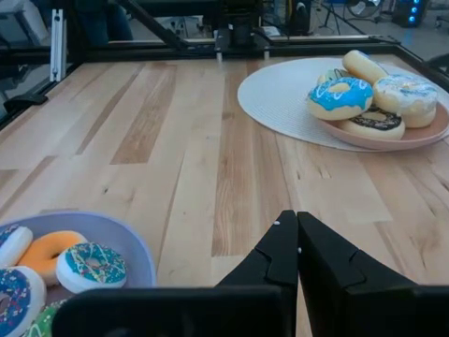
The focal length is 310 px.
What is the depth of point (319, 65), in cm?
64.4
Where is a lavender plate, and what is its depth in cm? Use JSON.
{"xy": [104, 230], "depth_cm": 26.3}
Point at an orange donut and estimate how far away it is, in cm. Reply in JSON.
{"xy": [39, 257], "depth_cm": 23.4}
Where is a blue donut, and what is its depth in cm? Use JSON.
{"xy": [7, 282], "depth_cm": 20.5}
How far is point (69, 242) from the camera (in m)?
0.248
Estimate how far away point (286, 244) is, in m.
0.078
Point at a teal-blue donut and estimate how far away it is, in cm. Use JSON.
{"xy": [354, 97], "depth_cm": 37.1}
